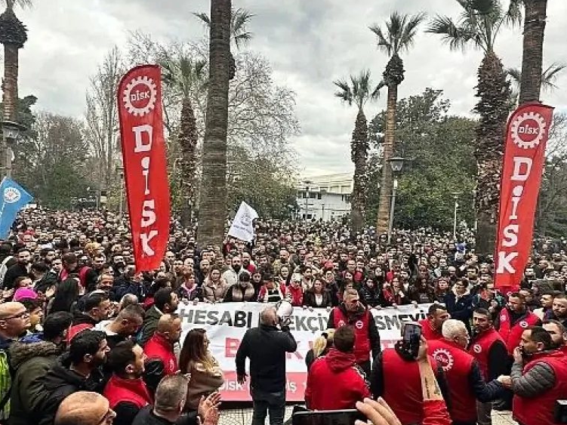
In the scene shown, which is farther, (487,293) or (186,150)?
(186,150)

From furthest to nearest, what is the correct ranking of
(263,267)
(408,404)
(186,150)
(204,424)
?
(186,150) → (263,267) → (408,404) → (204,424)

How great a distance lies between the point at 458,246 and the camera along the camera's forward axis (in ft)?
74.5

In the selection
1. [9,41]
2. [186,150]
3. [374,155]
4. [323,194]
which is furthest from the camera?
[323,194]

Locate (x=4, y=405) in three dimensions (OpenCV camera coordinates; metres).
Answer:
(-1.99, 1.38, 3.26)

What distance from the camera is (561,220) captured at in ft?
156

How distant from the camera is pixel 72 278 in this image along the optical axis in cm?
619

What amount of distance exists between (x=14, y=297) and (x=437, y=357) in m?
4.95

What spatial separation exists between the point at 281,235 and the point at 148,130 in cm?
2032

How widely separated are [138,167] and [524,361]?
4857mm

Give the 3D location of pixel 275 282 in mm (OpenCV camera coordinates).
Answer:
(-156, 1427, 9384)

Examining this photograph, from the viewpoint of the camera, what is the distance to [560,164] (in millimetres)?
39777

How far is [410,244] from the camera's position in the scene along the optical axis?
88.6 feet

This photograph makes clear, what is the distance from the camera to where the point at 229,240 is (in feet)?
63.8

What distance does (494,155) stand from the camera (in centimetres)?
1639

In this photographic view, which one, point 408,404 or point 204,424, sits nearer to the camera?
point 204,424

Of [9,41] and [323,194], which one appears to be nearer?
[9,41]

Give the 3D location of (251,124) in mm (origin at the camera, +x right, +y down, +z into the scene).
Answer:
(-1888, -5239, 27425)

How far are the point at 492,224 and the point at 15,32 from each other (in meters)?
17.8

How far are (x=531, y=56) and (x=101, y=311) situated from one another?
10800mm

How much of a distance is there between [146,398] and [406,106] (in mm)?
51978

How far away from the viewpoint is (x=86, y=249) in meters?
11.5

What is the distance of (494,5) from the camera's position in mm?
16268
